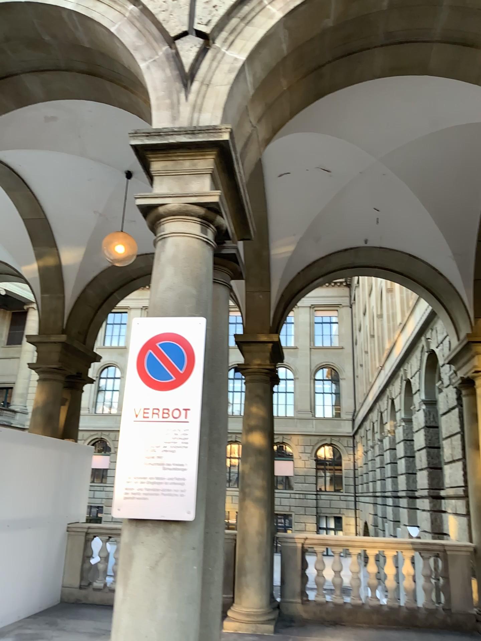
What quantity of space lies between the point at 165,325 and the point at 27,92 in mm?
3120

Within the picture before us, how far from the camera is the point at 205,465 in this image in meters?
3.26

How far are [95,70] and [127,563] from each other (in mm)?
3700

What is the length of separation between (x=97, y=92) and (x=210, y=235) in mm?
2349

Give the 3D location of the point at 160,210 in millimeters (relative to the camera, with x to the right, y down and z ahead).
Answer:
(-457, -597, 3080)

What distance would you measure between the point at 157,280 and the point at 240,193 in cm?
125

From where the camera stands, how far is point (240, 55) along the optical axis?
136 inches

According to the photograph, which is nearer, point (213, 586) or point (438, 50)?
point (213, 586)

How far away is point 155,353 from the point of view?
2.76 metres

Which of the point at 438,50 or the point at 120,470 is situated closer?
the point at 120,470

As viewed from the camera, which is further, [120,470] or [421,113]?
[421,113]

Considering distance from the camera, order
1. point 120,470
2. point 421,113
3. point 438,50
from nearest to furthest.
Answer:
point 120,470
point 438,50
point 421,113

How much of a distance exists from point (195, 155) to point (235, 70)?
2.35 feet

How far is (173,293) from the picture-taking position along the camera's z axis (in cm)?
296

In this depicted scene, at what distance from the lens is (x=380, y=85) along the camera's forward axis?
449 cm

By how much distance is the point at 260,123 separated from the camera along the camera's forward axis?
4133 mm

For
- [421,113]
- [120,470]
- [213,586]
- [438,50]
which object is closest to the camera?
[120,470]

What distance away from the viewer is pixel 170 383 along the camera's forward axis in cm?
272

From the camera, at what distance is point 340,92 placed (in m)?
4.55

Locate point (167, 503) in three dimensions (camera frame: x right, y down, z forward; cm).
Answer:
(-34, 90, 254)

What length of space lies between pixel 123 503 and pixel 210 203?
1.69m

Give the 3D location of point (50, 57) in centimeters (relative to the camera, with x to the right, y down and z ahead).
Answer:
(-154, -208, 433)

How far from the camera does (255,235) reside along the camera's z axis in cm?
409
